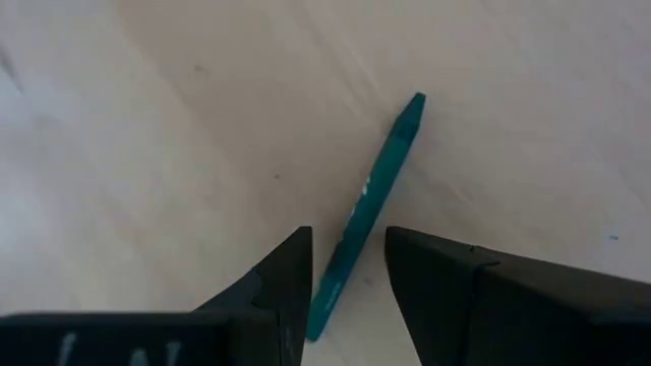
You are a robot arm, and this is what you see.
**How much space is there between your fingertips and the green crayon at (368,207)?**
11 millimeters

